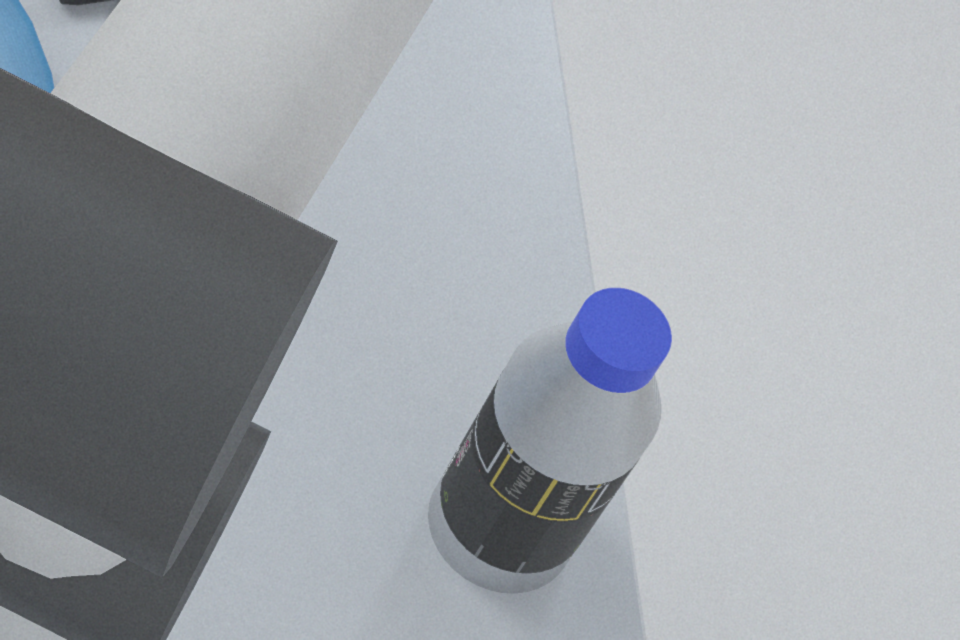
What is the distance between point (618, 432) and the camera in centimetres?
83.5

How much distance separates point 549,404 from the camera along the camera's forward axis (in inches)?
32.77

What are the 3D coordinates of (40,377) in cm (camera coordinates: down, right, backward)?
(1.0, -7.5, -45.9)

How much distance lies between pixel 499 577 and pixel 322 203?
0.161 m

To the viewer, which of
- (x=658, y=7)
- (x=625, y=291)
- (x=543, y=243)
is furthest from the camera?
(x=658, y=7)

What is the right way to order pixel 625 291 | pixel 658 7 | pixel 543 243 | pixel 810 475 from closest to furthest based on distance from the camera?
pixel 625 291 → pixel 543 243 → pixel 810 475 → pixel 658 7

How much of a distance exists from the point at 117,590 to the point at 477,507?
24.6cm

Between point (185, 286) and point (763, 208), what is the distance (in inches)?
63.33

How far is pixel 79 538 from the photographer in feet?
1.929

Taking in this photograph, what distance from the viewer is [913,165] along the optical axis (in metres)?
2.116

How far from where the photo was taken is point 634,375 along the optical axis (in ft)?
2.677

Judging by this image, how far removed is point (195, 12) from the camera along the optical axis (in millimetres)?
514

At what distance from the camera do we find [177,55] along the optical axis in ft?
1.653

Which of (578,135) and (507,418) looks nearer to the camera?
(507,418)

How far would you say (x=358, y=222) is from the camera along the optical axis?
0.974m

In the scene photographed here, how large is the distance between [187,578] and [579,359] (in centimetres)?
20.7

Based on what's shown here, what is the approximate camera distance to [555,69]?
1.041 m

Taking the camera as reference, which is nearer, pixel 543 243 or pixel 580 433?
pixel 580 433

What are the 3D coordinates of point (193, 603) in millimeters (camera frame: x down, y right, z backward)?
(91, -92, -872)

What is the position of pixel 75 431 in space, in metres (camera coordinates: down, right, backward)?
(0.019, -0.069, -0.461)

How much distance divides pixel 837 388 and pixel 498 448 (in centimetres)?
114.8

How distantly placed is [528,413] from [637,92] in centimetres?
125.5
